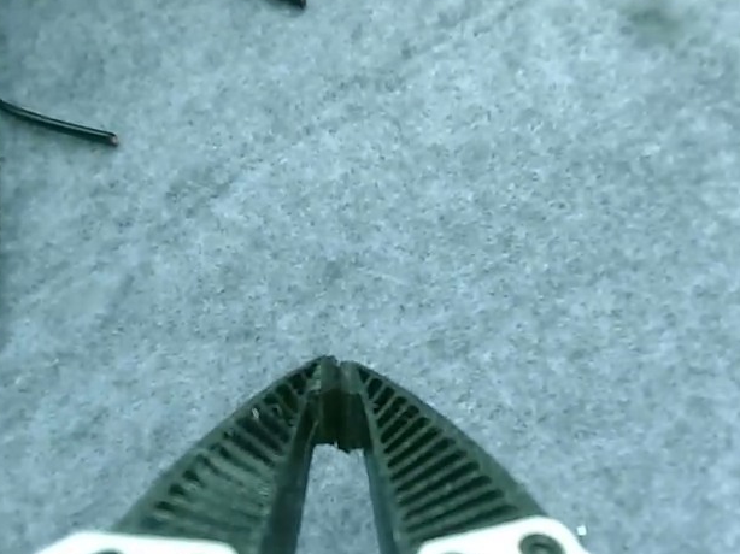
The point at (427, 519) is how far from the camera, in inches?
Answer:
About 3.3 inches from the camera.
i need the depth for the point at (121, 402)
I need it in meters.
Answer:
Somewhere near 0.152 meters.
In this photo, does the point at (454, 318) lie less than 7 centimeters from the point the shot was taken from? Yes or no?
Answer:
No.
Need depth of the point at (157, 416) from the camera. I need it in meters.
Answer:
Estimated at 0.150 meters.
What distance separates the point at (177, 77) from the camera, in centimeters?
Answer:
Estimated at 17.5 centimeters.
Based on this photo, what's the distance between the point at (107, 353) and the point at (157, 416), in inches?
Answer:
It's about 0.9 inches.
